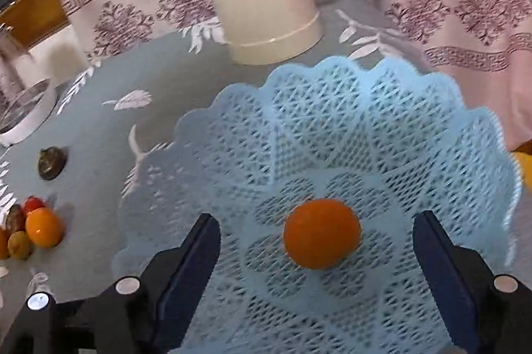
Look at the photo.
Query: Suppose a robot drags the light blue lattice bowl located at (388, 140) a little to the left. Relative to the image, is that away from the centre or toward the centre?
Result: Toward the centre.
Query: Swinging the camera left or right: which one points it more at the light blue lattice bowl located at (388, 140)?
Result: Right.
